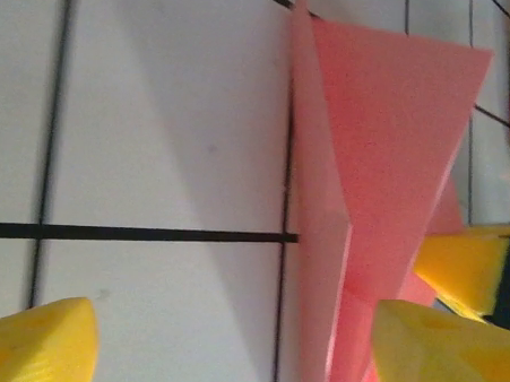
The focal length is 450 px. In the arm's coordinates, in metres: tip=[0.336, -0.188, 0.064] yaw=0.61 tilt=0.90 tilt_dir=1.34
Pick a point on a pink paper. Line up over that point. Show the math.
Pink paper: pixel (382, 98)
Where the gripper would land: (107, 284)
Gap right in the image ≈ 0.109 m
Gap up in the image ≈ 0.067 m
Image right, in the arm's axes = (cos(yaw), sin(yaw)) = (cos(0.61), sin(0.61)) = (0.820, 0.573)
Image up, in the arm's axes = (-sin(yaw), cos(yaw)) = (-0.573, 0.820)
Move = gap right × image right + gap up × image up = 0.109 × (0.820, 0.573) + 0.067 × (-0.573, 0.820) = (0.051, 0.117) m
Goal = tip + move = (0.336, -0.188) + (0.051, 0.117) = (0.387, -0.071) m
Distance to move = √(0.051² + 0.117²) = 0.128 m
Lined up already (within 0.02 m)? 0.128 ≥ 0.02, so no
